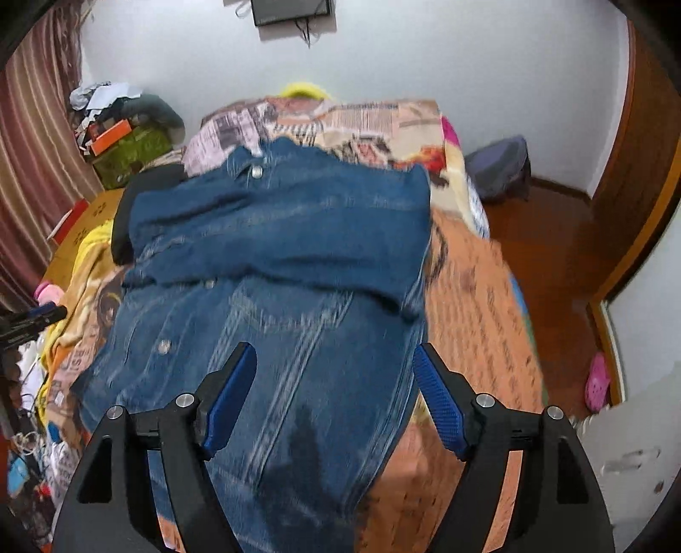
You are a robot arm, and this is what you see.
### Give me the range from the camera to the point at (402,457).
15.2cm

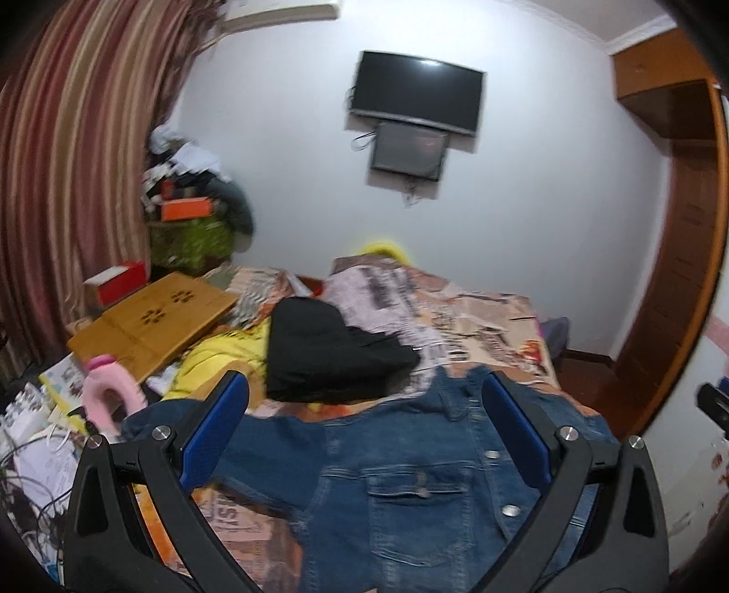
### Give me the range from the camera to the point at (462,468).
29.5cm

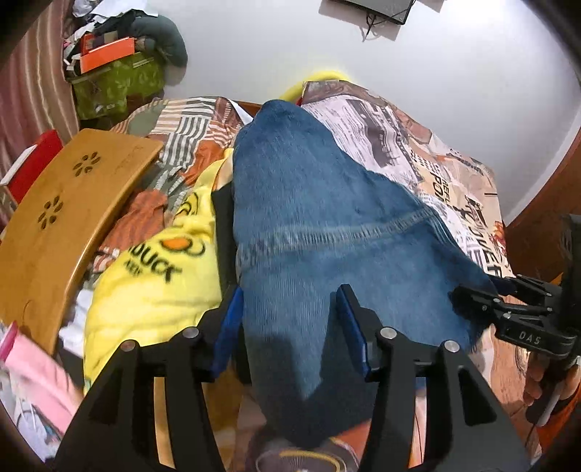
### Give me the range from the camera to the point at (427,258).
18.5cm

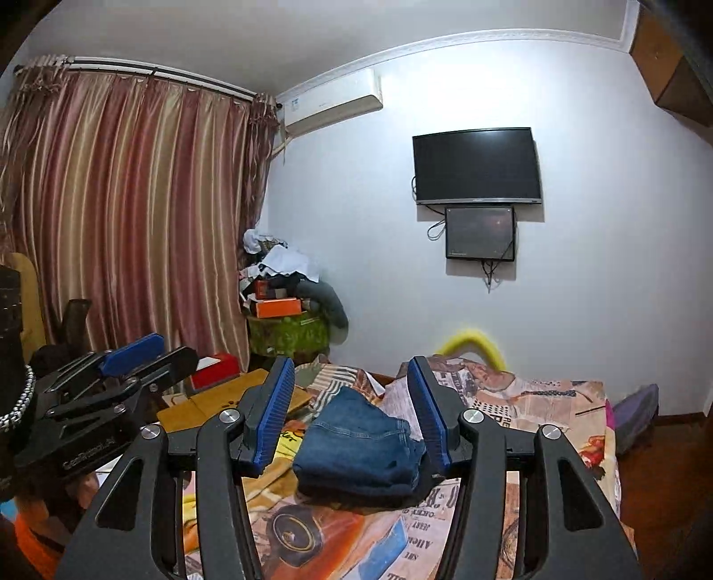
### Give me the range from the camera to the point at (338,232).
187.4cm

